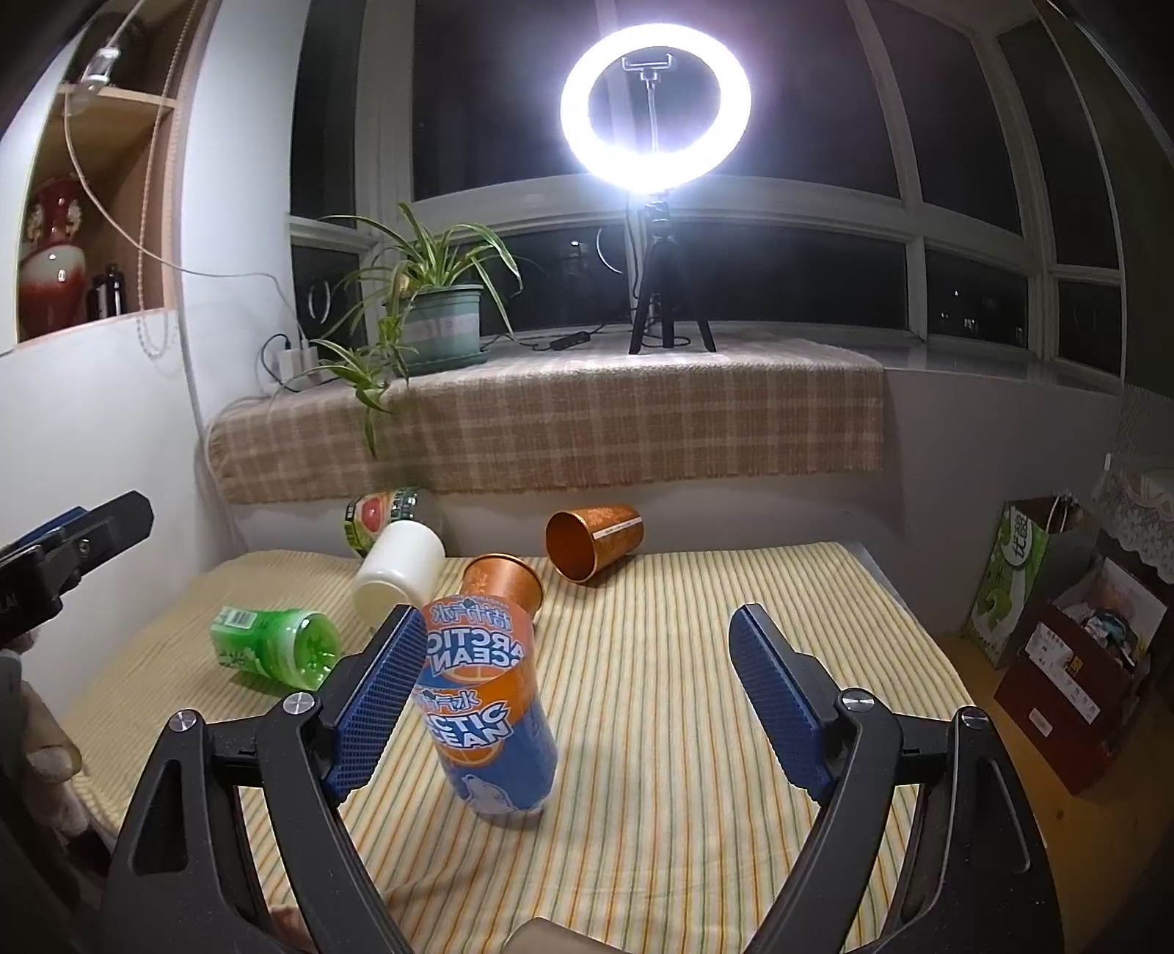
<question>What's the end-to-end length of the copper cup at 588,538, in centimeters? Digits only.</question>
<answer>9.6</answer>
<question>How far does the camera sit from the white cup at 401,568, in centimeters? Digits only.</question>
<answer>36.1</answer>
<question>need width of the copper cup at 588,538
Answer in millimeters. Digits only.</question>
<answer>61</answer>
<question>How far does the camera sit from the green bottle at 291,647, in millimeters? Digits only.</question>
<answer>269</answer>
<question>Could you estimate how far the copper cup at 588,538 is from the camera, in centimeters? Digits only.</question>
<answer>44.7</answer>
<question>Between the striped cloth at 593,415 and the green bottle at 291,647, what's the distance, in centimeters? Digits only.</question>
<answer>35.7</answer>
